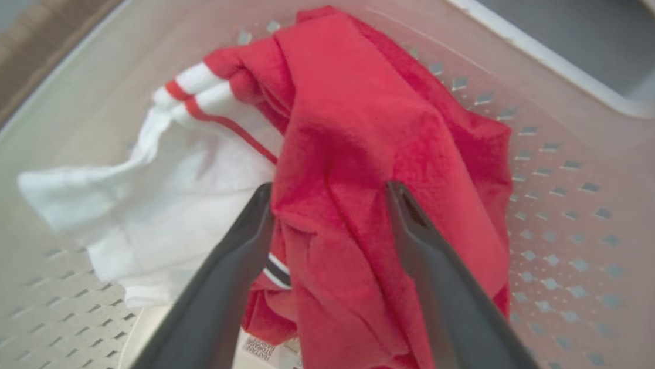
Distance between the point at (21, 230) and the point at (51, 355) please
[cm] No need to be exact.
=> about 8 cm
Depth to the point at (21, 230), please. [cm] No need to be exact.
=> about 10 cm
Between the point at (555, 247) and the point at (173, 11), which is at greater depth?
=> the point at (555, 247)
How far would I have to move to get from the point at (87, 68) to the point at (624, 7) in a straight line, in cm? No need to be exact.
=> about 42 cm
Which sits closer to the camera, the point at (95, 80) or the point at (624, 7), in this frame?
=> the point at (95, 80)
